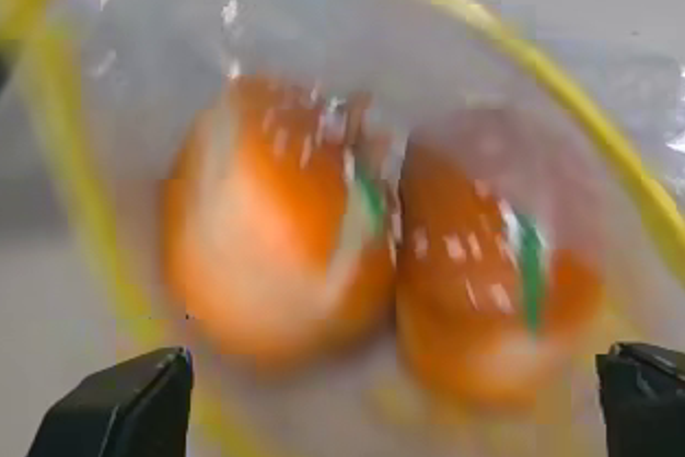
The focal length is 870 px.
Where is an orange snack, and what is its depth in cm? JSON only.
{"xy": [279, 228], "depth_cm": 15.2}
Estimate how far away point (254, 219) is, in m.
0.153
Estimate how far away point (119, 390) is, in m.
0.082
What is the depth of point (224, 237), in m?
0.154
